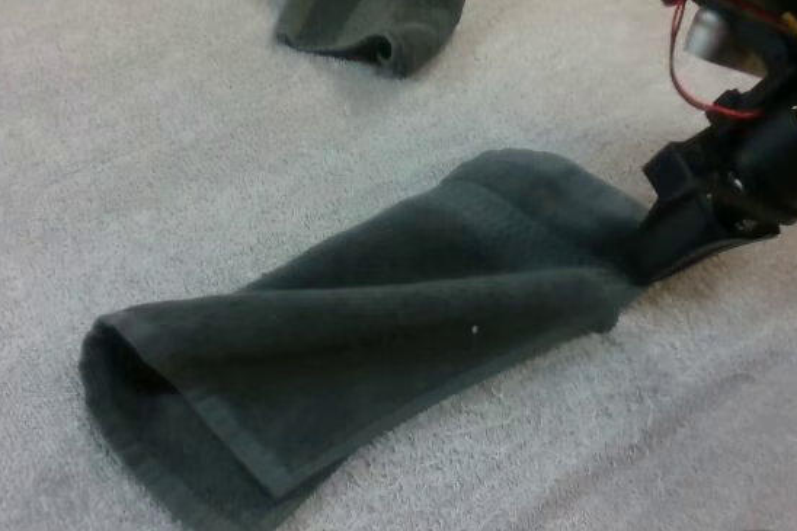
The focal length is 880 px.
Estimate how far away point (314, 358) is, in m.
0.431
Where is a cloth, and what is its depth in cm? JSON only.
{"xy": [230, 397], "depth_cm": 41.7}
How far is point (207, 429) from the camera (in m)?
0.412
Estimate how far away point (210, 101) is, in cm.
52.0
